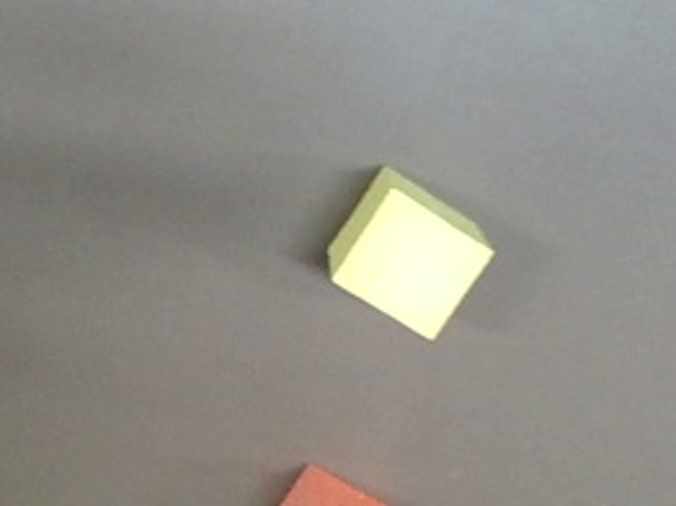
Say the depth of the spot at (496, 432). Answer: It's 61.4 centimeters away.
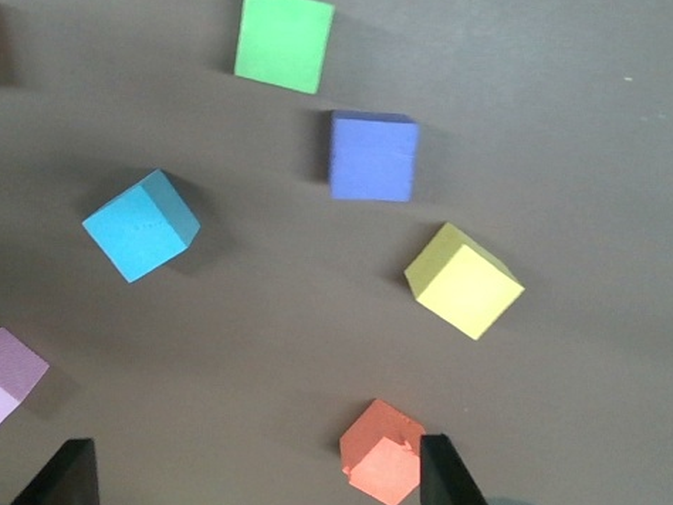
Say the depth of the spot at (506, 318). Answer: It's 51.5 centimeters away.
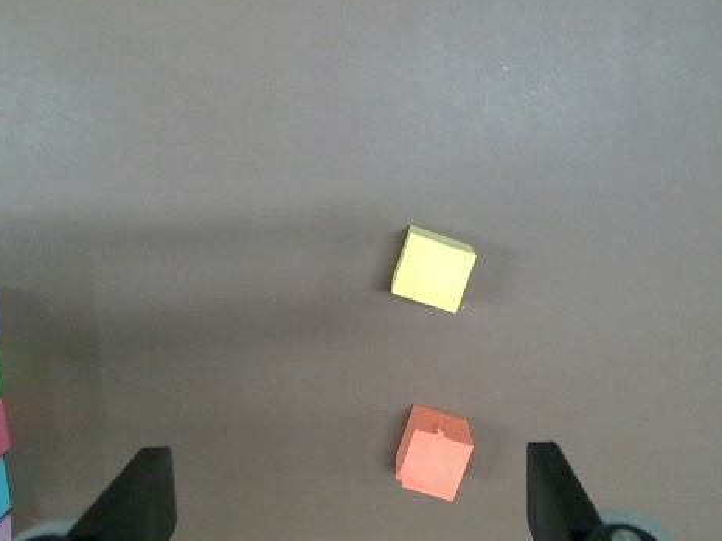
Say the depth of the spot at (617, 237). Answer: It's 58.4 centimeters away.
